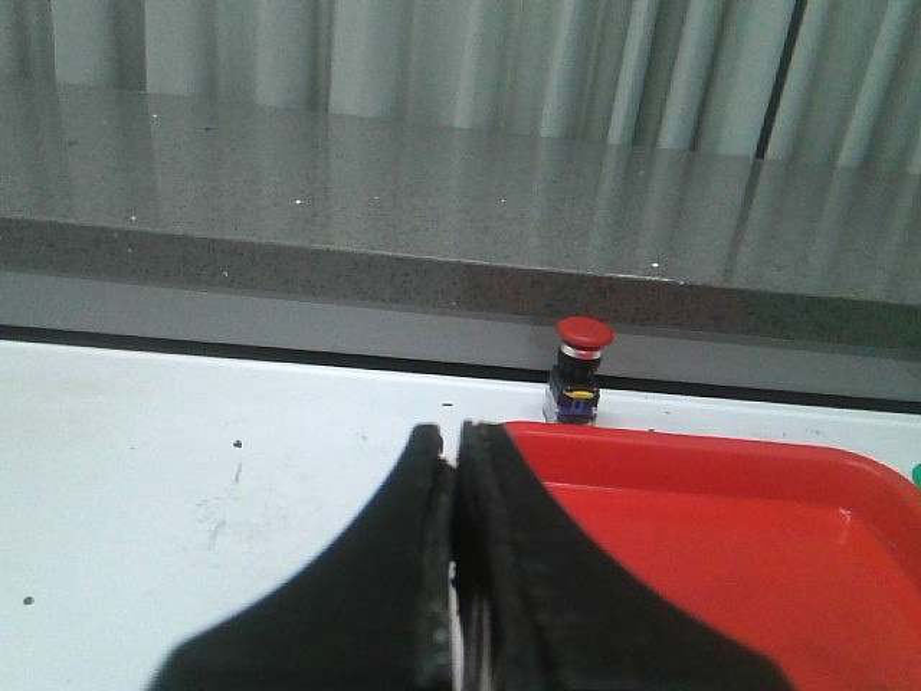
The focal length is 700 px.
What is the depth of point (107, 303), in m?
0.535
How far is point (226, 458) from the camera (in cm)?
42.8
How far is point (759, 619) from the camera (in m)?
0.349
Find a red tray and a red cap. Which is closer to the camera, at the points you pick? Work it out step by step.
Red tray: pixel (782, 543), depth ≈ 40.6 cm
Red cap: pixel (580, 331), depth ≈ 47.4 cm
Depths: 40.6 < 47.4
Answer: red tray
